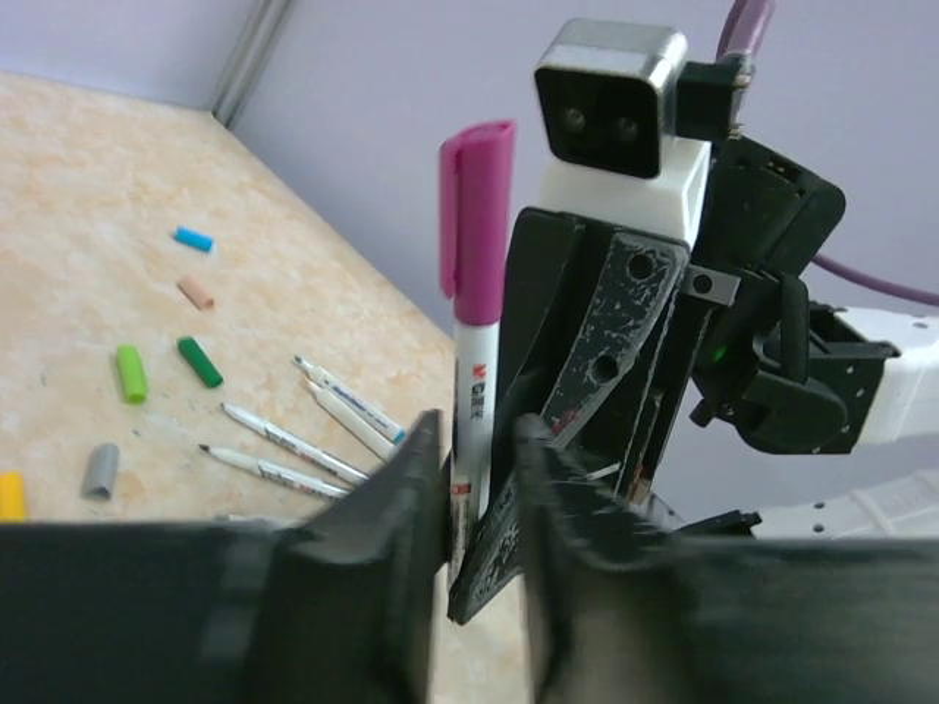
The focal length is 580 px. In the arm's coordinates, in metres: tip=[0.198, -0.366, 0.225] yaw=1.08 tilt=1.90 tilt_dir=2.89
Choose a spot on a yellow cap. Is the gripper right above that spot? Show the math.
Yellow cap: at (11, 480)
Going straight down, the gripper lands: below the image
Offset right in the image ≈ -0.131 m
Offset up in the image ≈ 0.081 m
Image right, in the arm's axes = (cos(yaw), sin(yaw)) = (cos(1.08), sin(1.08)) = (0.471, 0.882)
Image up, in the arm's axes = (-sin(yaw), cos(yaw)) = (-0.882, 0.471)
Move = offset right × image right + offset up × image up = -0.131 × (0.471, 0.882) + 0.081 × (-0.882, 0.471) = (-0.133, -0.077) m
New position = tip + move = (0.198, -0.366) + (-0.133, -0.077) = (0.065, -0.443) m
Length of the move = √((-0.133)² + (-0.077)²) = 0.154 m
Lined up (within 0.02 m)? 0.154 ≥ 0.02, so no
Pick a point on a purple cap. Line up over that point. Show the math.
Purple cap: at (477, 154)
Going straight down, the gripper lands: below the image
Offset right in the image ≈ -0.041 m
Offset up in the image ≈ -0.025 m, after correcting for the viewing angle (in raw pixels, the point is above the landing spot)
Image right, in the arm's axes = (cos(yaw), sin(yaw)) = (cos(1.08), sin(1.08)) = (0.471, 0.882)
Image up, in the arm's axes = (-sin(yaw), cos(yaw)) = (-0.882, 0.471)
Move = offset right × image right + offset up × image up = -0.041 × (0.471, 0.882) + (-0.025) × (-0.882, 0.471) = (0.003, -0.048) m
New position = tip + move = (0.198, -0.366) + (0.003, -0.048) = (0.201, -0.414) m
Length of the move = √(0.003² + (-0.048)²) = 0.048 m
Lined up before the move (within 0.02 m)? 0.048 ≥ 0.02, so no
